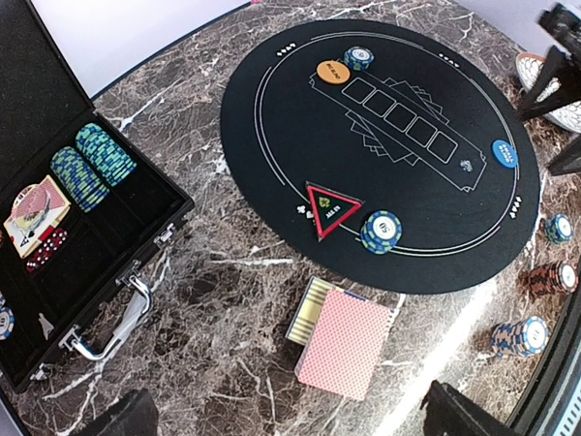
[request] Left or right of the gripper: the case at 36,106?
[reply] Left, judging by the image.
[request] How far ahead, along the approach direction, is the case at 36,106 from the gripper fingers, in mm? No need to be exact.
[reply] 281 mm along the approach axis.
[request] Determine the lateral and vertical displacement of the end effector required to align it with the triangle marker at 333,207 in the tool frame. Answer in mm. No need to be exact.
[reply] Go 52 mm right and 34 mm down.
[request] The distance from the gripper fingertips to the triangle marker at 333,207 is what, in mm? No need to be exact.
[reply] It measures 289 mm.
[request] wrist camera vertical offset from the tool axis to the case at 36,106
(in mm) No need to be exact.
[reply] Should be 105 mm up.
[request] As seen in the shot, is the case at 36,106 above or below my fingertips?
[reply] In the shot, the case at 36,106 is above the fingertips.
